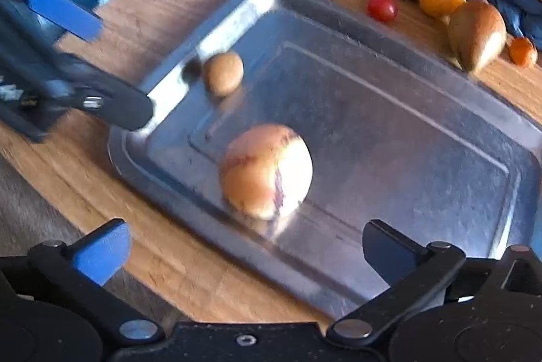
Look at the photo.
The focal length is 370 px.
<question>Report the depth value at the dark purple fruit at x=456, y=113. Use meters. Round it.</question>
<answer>no dark purple fruit in this image</answer>
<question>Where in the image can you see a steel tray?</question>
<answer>x=536, y=151</answer>
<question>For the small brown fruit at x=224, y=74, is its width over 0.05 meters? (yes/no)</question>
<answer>no</answer>
